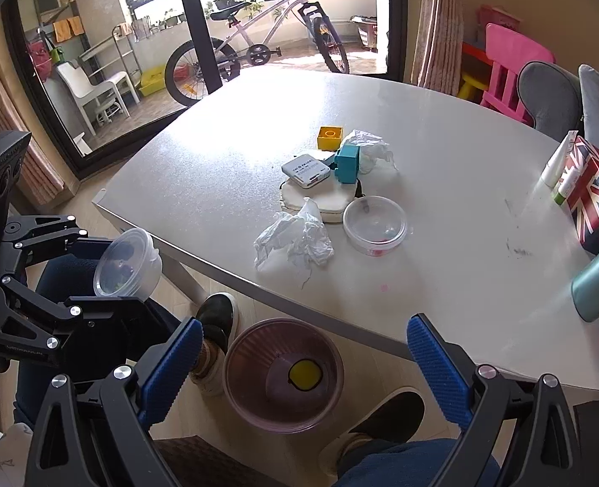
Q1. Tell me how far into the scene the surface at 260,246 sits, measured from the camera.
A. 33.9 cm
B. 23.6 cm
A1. B. 23.6 cm

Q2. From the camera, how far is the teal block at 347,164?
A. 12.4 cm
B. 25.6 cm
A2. B. 25.6 cm

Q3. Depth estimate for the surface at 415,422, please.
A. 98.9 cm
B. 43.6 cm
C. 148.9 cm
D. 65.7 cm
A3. B. 43.6 cm

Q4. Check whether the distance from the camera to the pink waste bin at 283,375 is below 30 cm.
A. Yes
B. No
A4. B. No

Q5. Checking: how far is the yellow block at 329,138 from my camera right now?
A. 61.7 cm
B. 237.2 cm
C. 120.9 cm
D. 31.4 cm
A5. D. 31.4 cm

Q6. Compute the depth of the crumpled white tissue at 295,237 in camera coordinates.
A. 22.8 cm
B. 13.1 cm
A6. A. 22.8 cm

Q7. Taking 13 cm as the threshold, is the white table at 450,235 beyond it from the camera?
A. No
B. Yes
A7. B. Yes

